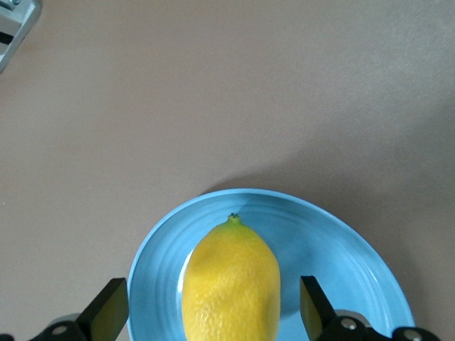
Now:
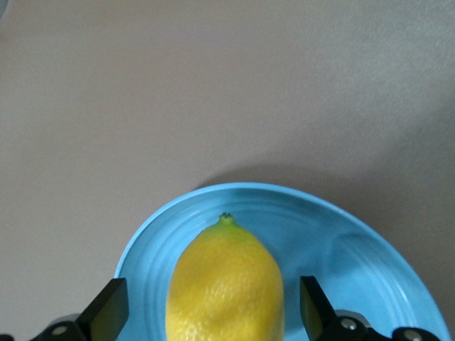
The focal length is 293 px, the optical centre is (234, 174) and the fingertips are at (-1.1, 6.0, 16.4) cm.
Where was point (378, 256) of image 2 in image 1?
[360, 254]
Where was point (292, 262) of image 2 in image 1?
[289, 257]
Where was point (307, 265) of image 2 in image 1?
[301, 260]
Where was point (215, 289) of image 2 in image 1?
[226, 276]
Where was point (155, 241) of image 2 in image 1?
[168, 237]
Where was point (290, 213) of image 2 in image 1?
[288, 215]
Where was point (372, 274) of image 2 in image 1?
[354, 269]
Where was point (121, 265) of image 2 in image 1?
[139, 256]
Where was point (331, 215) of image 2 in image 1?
[323, 219]
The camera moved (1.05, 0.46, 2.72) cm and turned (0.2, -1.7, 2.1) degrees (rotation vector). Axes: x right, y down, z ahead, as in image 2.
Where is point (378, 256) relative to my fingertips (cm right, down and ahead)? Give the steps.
Same point in image 1: (360, 254)
Lens distortion: small
With the camera's turn undone = (360, 254) rotated by (-0.2, 1.7, -2.1) degrees = (373, 251)
Shift in x = 373 - 378 = -5 px, too small to triangulate
Estimated depth ≈ 14.9 cm
Right of the camera = (x - centre x) * depth / focal length = (378 - 234) * 14.9 / 293 = 7.3 cm
Down from the camera = (y - centre y) * depth / focal length = (256 - 174) * 14.9 / 293 = 4.2 cm
From the fingertips = (right, down, depth) - fingertips = (7.3, 4.2, 14.9) - (-1.1, 6.0, 16.4) = (8.4, -1.8, -1.5) cm
Would the fingertips close on that exact spot? no
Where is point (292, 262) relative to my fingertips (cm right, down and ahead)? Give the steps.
Same point in image 1: (289, 257)
Lens distortion: small
With the camera's turn undone = (289, 257) rotated by (-0.2, 1.7, -2.1) degrees = (301, 256)
Shift in x = 301 - 292 = 9 px, too small to triangulate
Estimated depth ≈ 16.8 cm
Right of the camera = (x - centre x) * depth / focal length = (292 - 234) * 16.8 / 293 = 3.3 cm
Down from the camera = (y - centre y) * depth / focal length = (262 - 174) * 16.8 / 293 = 5.0 cm
From the fingertips = (right, down, depth) - fingertips = (3.3, 5.0, 16.8) - (-1.1, 6.0, 16.4) = (4.4, -1.0, 0.4) cm
Would the fingertips close on that exact spot? maybe
